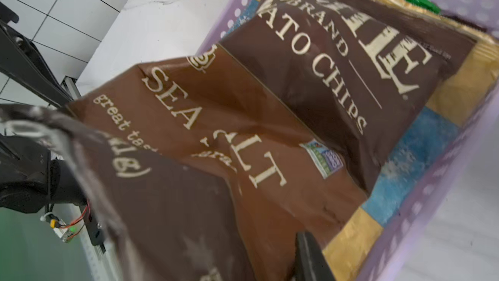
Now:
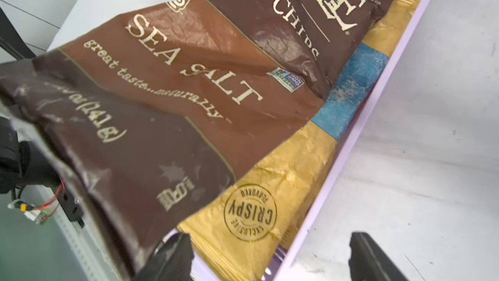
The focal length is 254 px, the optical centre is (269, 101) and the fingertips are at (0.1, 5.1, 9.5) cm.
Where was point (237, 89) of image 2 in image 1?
[258, 164]
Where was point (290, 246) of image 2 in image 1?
out of view
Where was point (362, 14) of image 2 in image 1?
[426, 73]
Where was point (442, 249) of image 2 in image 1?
out of view
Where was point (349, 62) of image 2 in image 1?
[405, 133]
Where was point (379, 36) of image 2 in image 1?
[447, 99]
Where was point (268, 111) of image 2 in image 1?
[289, 204]
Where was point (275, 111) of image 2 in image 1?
[297, 205]
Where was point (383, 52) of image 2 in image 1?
[452, 120]
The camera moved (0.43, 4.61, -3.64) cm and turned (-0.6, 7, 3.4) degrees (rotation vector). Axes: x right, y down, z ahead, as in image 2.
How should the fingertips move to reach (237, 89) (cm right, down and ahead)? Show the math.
Same point in image 1: (258, 164)
Lens distortion: small
Without the rotation = (258, 164) rotated by (0.6, -7, -3.4) degrees = (230, 163)
Shift in y = 163 - 89 = 74 px
Pixels from centre = 163 - 101 = 62 px
Depth = (focal length * move down - pixels from centre * move ahead) / shift = (254 * 4.61 - 62 * (-3.64)) / 74 = (1170.94 - (-225.68)) / 74 = 1396.62 / 74 = 18.9 cm
Right of the camera = (x - centre x) * depth / focal length = (237 - 269) * 18.9 / 254 = -2.4 cm
Down from the camera = (y - centre y) * depth / focal length = (89 - 101) * 18.9 / 254 = -0.9 cm
From the fingertips = (right, down, depth) - fingertips = (-2.4, -0.9, 18.9) - (0.1, 5.1, 9.5) = (-2.5, -6.0, 9.4) cm
Would the fingertips close on that exact spot? no
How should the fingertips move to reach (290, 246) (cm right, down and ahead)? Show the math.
Same point in image 1: out of view, so can't triangulate
Estimated depth ≈ 20.9 cm
Right of the camera ≈ 1.7 cm
Down from the camera ≈ 11.1 cm
From the fingertips = (right, down, depth) - fingertips = (1.7, 11.1, 20.9) - (0.1, 5.1, 9.5) = (1.6, 6.0, 11.4) cm
Would the fingertips close on that exact spot? no
